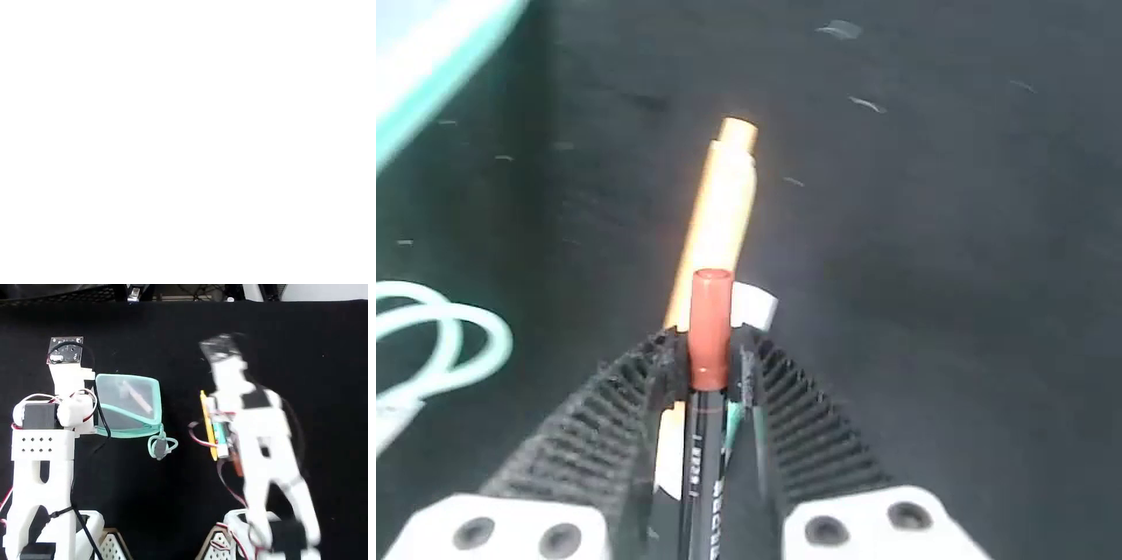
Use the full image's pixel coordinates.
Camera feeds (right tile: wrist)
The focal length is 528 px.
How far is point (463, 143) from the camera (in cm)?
19.8
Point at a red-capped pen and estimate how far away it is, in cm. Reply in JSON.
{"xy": [708, 309], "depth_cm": 12.9}
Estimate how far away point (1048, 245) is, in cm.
21.9
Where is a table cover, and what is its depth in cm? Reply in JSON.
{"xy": [935, 175], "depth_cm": 21.4}
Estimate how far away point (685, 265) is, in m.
0.20
